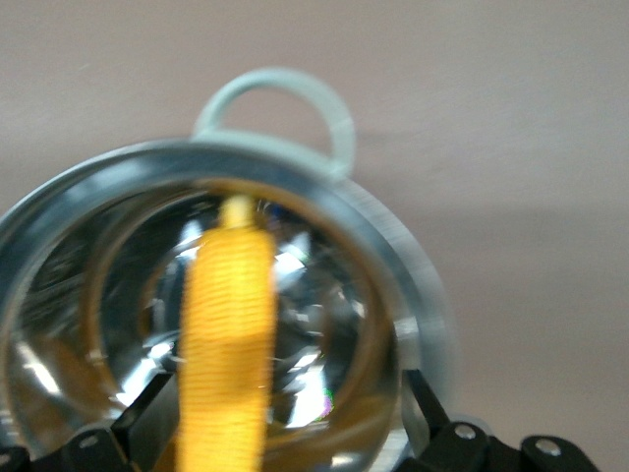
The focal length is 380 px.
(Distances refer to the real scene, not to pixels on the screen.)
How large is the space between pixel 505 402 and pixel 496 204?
0.587 ft

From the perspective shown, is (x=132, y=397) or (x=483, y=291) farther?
(x=483, y=291)

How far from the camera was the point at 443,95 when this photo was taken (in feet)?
0.967

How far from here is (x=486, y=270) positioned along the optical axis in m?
0.318

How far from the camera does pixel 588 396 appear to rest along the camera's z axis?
342mm

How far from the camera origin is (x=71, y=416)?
221 mm

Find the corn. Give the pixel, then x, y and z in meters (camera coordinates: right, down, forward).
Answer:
[227, 334], at (-0.043, 0.046, 0.182)

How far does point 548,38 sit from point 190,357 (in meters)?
0.340

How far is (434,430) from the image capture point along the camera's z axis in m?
0.111

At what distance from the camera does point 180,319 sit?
10.05 inches

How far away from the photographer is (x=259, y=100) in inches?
11.37

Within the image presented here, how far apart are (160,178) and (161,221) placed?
60 mm

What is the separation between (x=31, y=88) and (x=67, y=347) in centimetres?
19.6

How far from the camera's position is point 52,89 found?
28.1cm

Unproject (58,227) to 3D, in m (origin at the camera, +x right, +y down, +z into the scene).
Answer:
(-0.120, -0.005, 0.174)

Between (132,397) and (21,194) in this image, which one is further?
(21,194)

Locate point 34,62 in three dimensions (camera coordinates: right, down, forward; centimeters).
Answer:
(-20.8, -12.9, 27.8)

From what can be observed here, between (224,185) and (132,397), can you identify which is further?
(132,397)
